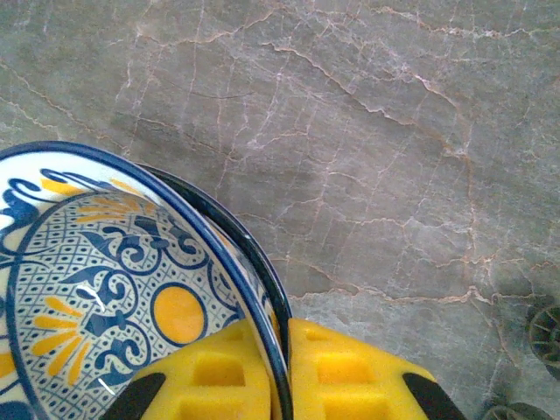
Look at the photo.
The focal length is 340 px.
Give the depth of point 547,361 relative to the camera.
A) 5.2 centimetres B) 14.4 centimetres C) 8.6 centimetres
B)
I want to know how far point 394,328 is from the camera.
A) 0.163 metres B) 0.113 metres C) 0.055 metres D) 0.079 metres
A)
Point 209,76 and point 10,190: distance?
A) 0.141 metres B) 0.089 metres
B)
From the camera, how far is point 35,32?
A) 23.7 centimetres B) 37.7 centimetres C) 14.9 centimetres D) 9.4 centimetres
C)
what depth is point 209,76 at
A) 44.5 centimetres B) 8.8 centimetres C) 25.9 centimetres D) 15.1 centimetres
D)
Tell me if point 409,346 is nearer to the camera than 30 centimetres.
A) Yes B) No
A)
